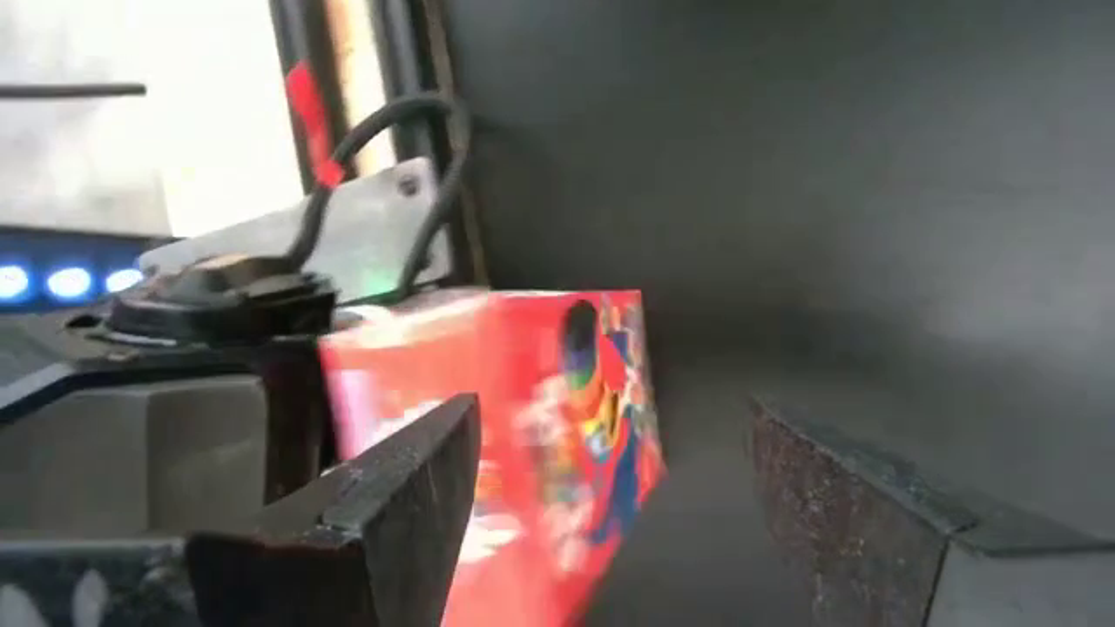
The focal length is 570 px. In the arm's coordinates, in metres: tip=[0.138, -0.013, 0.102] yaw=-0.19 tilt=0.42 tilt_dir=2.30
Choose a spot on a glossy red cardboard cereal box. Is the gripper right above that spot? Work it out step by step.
Glossy red cardboard cereal box: at (521, 434)
Going straight down, the gripper lands at: (689, 341)
Error right in the image ≈ -0.024 m
Error up in the image ≈ -0.009 m
Image right, in the arm's axes = (cos(yaw), sin(yaw)) = (cos(-0.19), sin(-0.19)) = (0.982, -0.189)
Image up, in the arm's axes = (-sin(yaw), cos(yaw)) = (0.189, 0.982)
Move = error right * image right + error up * image up = -0.024 * (0.982, -0.189) + (-0.009) * (0.189, 0.982) = (-0.025, -0.004) m
New position = tip + move = (0.138, -0.013) + (-0.025, -0.004) = (0.113, -0.017) m
Distance to move = sqrt((-0.025)^2 + (-0.004)^2) = 0.025 m
Lined up (within 0.02 m)? 0.025 >= 0.02, so no
